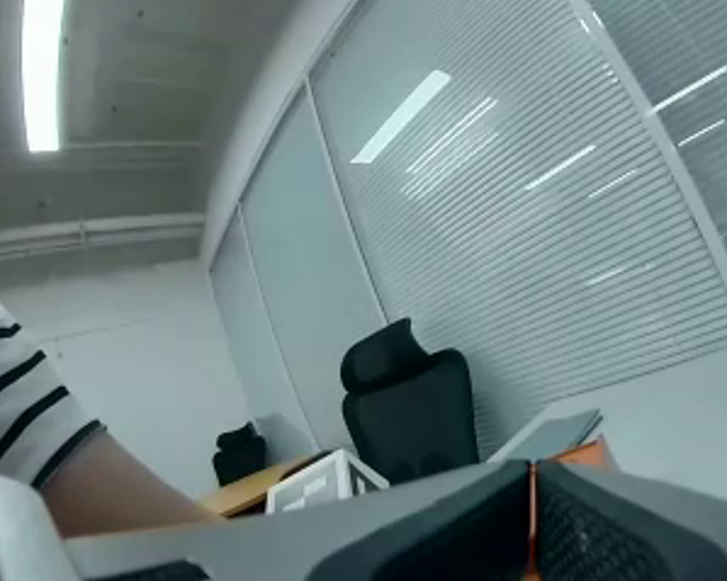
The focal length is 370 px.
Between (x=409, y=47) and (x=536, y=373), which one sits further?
(x=409, y=47)

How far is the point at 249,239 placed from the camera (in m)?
2.489

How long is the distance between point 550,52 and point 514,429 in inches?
42.83

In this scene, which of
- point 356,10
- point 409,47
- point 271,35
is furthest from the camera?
point 271,35

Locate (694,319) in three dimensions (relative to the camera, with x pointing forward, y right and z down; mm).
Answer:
(558, 677, 73)

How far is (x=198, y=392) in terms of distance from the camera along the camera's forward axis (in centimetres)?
322.3

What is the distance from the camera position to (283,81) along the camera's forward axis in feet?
6.194

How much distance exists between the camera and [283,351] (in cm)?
231.9

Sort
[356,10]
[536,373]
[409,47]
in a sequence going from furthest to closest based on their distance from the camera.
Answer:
[356,10], [409,47], [536,373]

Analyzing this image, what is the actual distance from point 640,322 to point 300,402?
1.975 m

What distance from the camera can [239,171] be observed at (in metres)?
2.487

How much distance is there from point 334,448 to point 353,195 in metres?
1.352

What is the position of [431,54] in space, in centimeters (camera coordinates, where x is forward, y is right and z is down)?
(106.8, 16.3, -75.6)

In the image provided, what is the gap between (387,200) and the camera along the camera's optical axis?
1.323 meters

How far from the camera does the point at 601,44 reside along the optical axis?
0.622 meters

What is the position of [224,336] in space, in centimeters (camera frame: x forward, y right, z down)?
(342.0, -121.1, 39.2)

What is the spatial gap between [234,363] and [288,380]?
3.800ft

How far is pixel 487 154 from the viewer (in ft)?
3.106

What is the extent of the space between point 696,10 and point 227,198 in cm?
280.3

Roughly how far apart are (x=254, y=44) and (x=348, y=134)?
1352 millimetres

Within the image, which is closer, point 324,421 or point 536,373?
point 536,373

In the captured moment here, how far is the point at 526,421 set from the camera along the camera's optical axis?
3.236 feet

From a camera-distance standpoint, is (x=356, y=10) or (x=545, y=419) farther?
(x=356, y=10)
